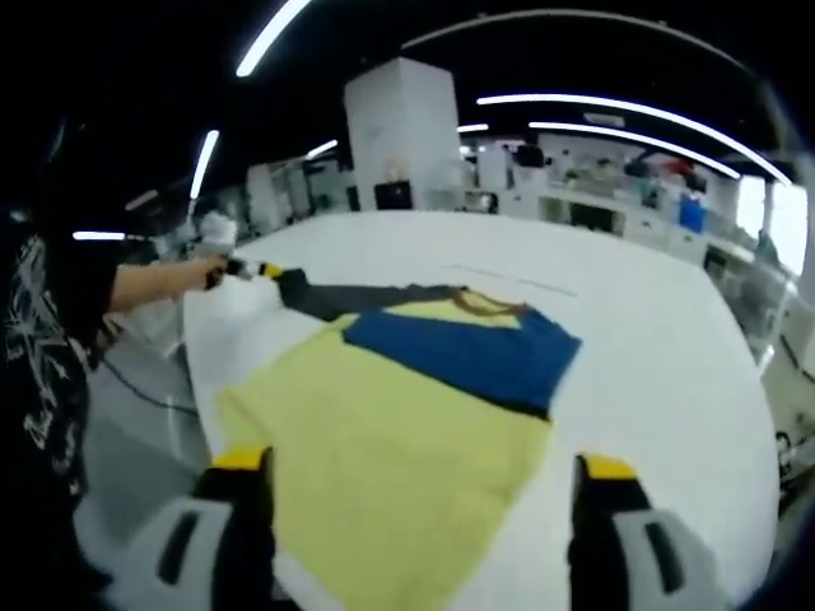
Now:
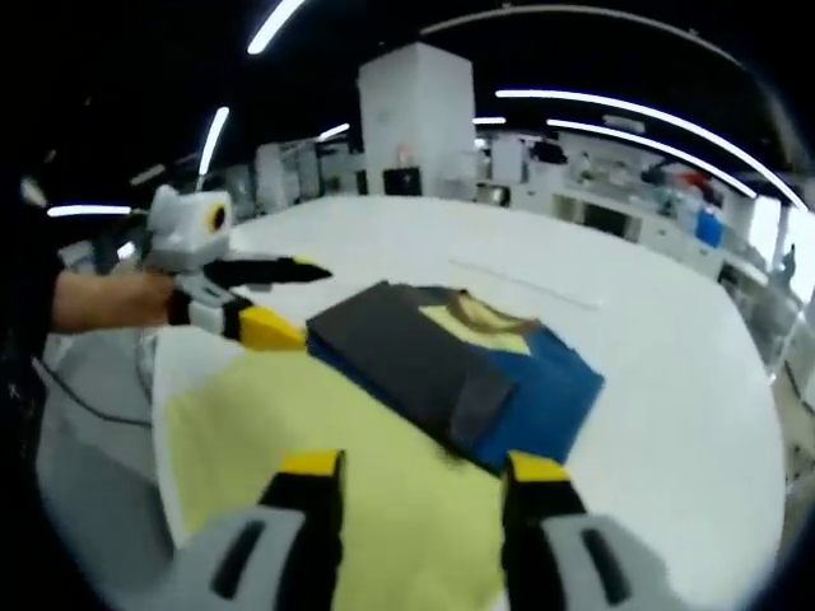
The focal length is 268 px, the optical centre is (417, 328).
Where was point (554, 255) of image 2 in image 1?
[538, 252]
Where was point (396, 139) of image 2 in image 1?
[385, 153]
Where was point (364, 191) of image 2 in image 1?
[356, 207]
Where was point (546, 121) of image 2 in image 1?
[528, 124]
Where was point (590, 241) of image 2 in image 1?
[575, 238]
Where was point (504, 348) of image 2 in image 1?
[500, 325]
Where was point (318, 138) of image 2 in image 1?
[306, 156]
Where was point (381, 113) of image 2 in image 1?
[368, 130]
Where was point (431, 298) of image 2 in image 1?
[438, 294]
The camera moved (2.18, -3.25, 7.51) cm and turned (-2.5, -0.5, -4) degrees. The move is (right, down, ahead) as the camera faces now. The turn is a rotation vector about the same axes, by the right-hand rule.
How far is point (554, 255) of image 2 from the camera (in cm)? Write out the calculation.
Match in image 1: (538, 252)
Lens distortion: too large to triangulate
Estimated depth ≈ 52.9 cm
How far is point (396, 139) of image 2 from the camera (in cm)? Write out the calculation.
Match in image 1: (385, 153)
Lens distortion: too large to triangulate
Estimated depth ≈ 233.3 cm
